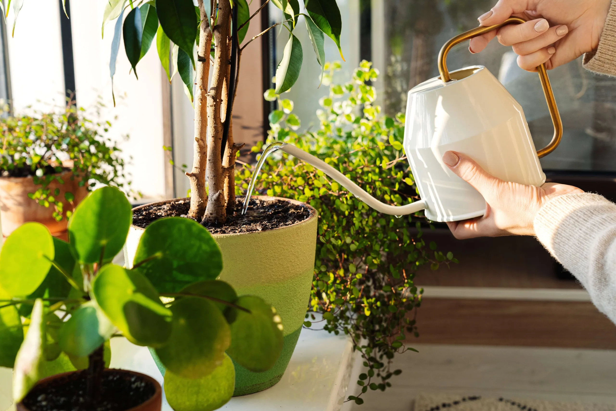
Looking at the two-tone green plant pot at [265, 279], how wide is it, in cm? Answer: From the image, the width of the two-tone green plant pot at [265, 279] is estimated at 19.9 cm.
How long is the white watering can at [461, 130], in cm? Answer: The physical length of the white watering can at [461, 130] comes to roughly 34.8 cm.
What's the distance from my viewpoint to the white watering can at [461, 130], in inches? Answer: The white watering can at [461, 130] is at a depth of 31.0 in.
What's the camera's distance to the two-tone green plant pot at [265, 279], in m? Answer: From where the picture was taken, the two-tone green plant pot at [265, 279] is about 0.787 m away.
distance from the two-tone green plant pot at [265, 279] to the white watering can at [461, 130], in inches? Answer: Taking depth into account, the two-tone green plant pot at [265, 279] and the white watering can at [461, 130] are 10.2 in apart.
